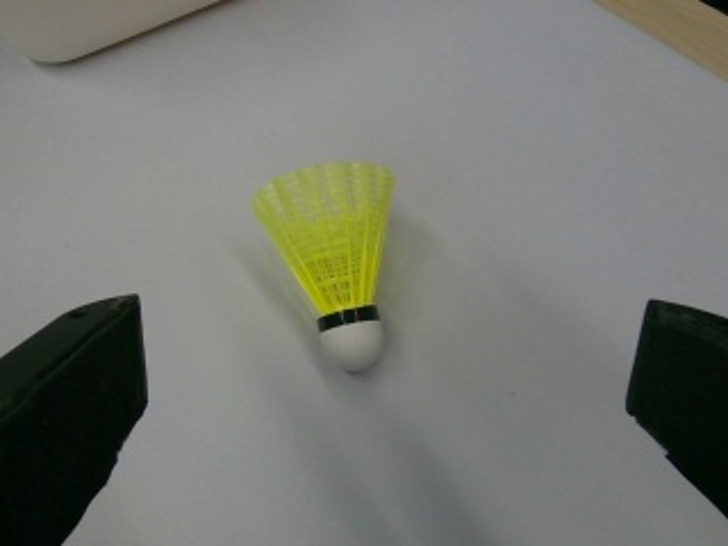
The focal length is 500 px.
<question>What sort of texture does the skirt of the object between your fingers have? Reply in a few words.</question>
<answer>An open, mesh-like grid</answer>
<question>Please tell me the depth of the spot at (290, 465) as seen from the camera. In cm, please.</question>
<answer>Around 19.4 cm.</answer>
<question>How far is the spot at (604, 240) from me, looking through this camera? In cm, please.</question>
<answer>Around 25.2 cm.</answer>
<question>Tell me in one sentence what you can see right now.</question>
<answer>I see a yellow shuttlecock with a white tip and a dark band lying on a pale, smooth surface between my two black gripper fingers, with part of a whitish object at the top left.</answer>
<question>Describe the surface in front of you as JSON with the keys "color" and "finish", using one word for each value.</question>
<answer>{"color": "white", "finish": "smooth"}</answer>
